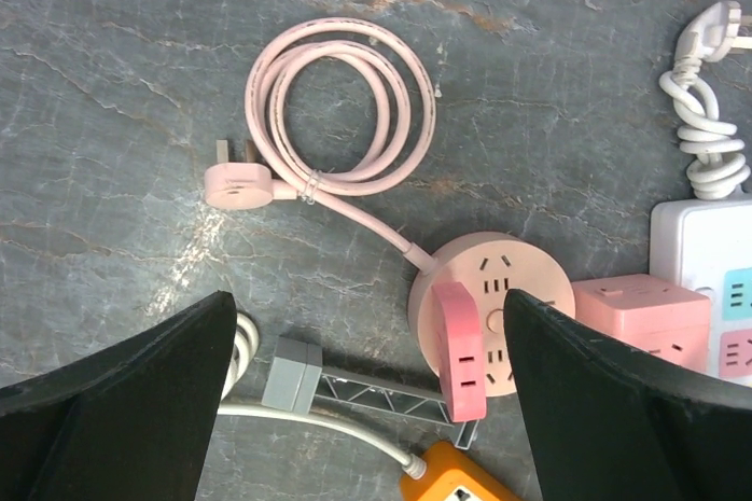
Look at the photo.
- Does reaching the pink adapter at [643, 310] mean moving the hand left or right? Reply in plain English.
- The answer is right.
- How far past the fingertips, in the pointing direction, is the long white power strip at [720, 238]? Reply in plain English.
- Close to 10.4 centimeters.
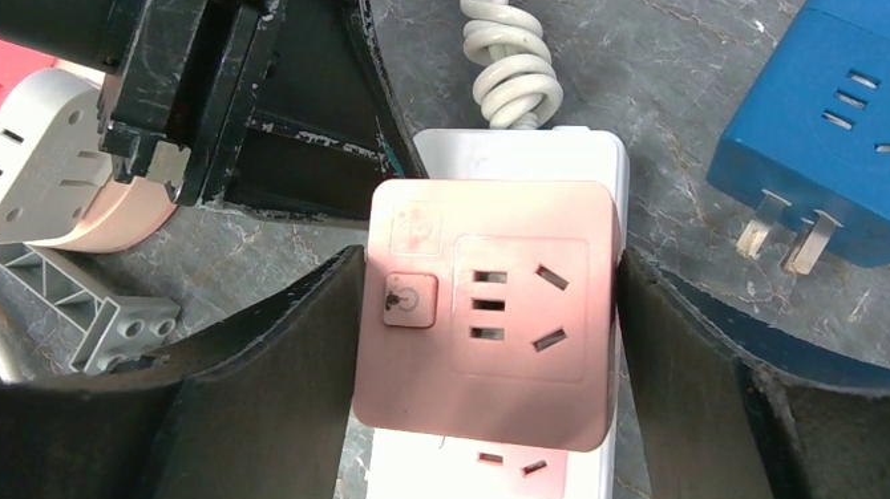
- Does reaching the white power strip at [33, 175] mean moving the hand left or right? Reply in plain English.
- The answer is left.
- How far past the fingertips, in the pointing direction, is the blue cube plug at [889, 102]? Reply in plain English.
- Close to 2.8 centimeters.
